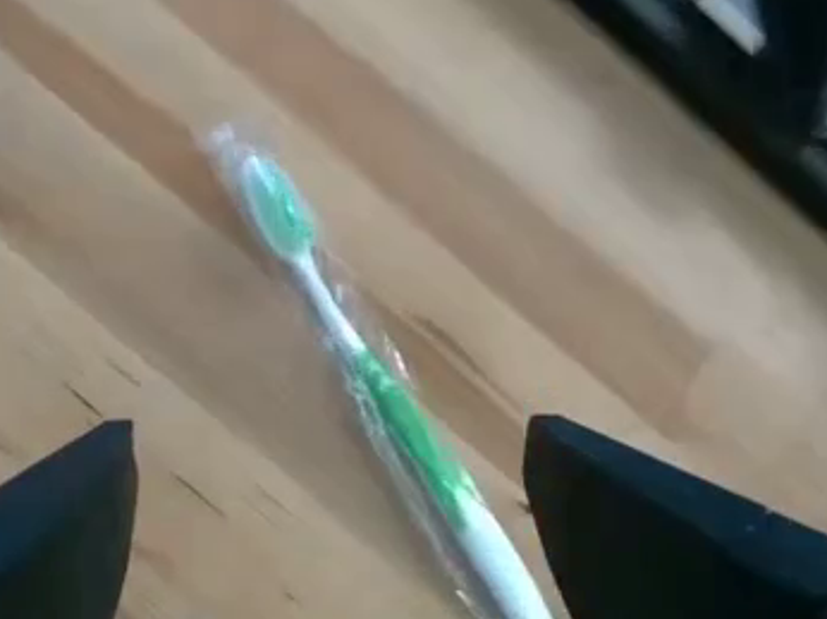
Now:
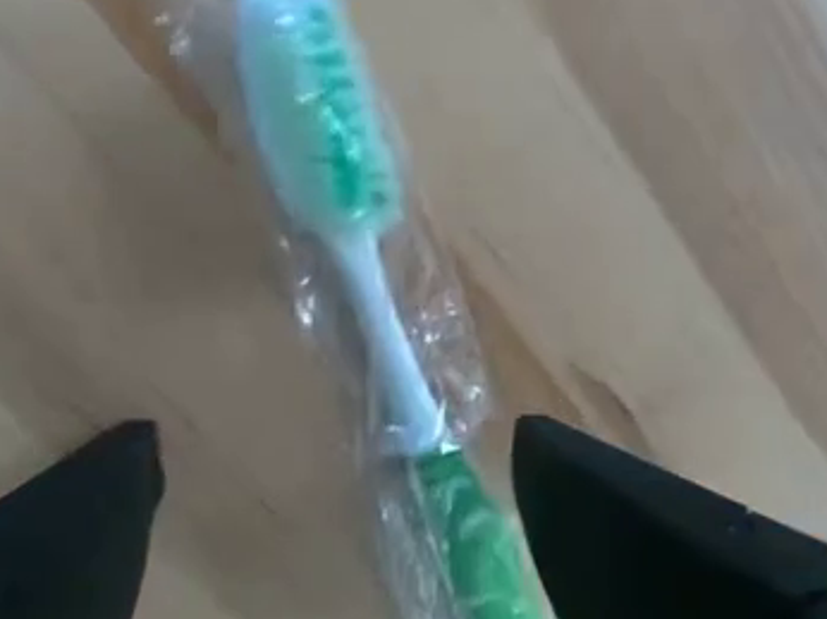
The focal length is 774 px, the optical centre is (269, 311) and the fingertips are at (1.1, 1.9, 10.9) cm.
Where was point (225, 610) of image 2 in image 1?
[264, 454]
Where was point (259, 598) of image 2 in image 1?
[277, 447]
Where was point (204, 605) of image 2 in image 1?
[252, 455]
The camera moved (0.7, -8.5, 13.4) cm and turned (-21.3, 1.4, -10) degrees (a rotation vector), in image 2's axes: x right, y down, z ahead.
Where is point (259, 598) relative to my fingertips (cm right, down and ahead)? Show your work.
In image 1: (277, 447)
Lens distortion: small
Without the rotation = (277, 447) rotated by (21.3, -1.4, 10) degrees = (260, 155)
Disparity in y = 155 − 598 = -443 px
Pixels from centre = 155 − 311 = -156 px
Depth = (focal length × move down − pixels from centre × move ahead) / disparity = (774 × (-8.5) − (-156) × 13.4) / (-443) = (-6579 − (-2090.4)) / (-443) = -4488.6 / (-443) = 10.1 cm
Right of the camera = (x − centre x) × depth / focal length = (259 − 269) × 10.1 / 774 = -0.1 cm
Down from the camera = (y − centre y) × depth / focal length = (598 − 311) × 10.1 / 774 = 3.7 cm
From the fingertips = (right, down, depth) − fingertips = (-0.1, 3.7, 10.1) − (1.1, 1.9, 10.9) = (-1.2, 1.8, -0.8) cm
Would the fingertips close on that exact spot? maybe
